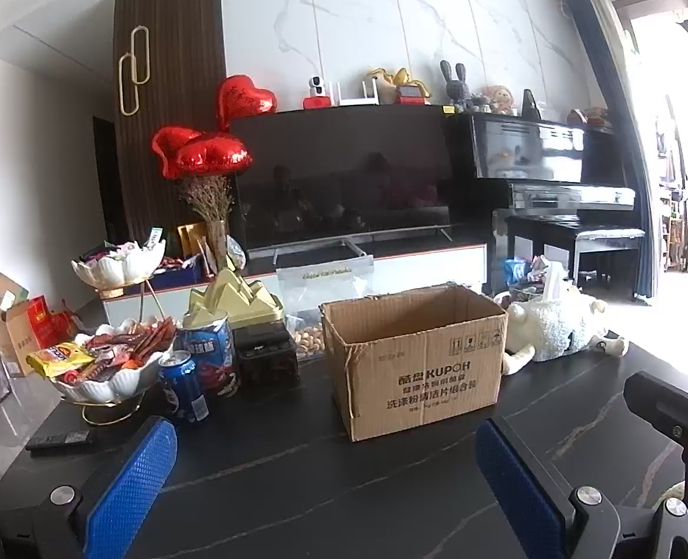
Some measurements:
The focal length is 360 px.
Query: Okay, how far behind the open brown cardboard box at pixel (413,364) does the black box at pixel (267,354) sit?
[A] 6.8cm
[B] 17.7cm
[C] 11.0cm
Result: [B]
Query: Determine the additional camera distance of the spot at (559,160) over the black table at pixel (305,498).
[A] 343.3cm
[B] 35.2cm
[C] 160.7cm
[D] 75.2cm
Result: [C]
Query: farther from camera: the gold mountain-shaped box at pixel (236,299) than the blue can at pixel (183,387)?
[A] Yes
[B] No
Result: [A]
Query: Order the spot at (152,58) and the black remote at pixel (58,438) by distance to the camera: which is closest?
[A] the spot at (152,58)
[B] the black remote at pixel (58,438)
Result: [B]
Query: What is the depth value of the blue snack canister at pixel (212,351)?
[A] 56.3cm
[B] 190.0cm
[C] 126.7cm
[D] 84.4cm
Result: [A]
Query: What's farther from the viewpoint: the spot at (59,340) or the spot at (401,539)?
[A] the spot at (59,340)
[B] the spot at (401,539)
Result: [A]
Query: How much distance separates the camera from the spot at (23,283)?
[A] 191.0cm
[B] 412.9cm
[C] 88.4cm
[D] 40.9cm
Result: [A]
